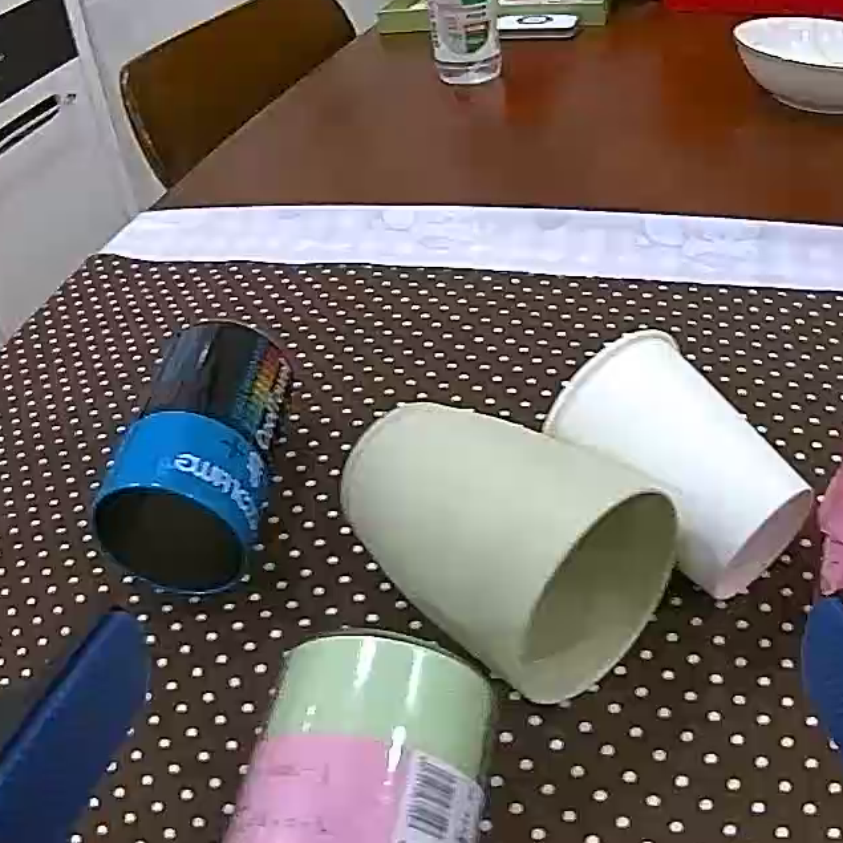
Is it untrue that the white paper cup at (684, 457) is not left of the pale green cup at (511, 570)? No
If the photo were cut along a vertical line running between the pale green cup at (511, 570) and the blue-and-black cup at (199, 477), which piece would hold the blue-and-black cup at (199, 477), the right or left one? Left
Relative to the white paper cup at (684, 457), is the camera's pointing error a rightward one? No
